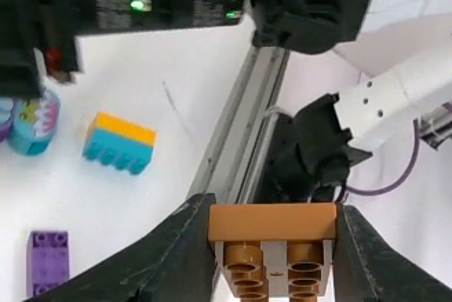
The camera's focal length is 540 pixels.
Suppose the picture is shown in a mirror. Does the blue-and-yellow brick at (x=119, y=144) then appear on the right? yes
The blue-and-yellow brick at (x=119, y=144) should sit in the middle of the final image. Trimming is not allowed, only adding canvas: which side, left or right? left
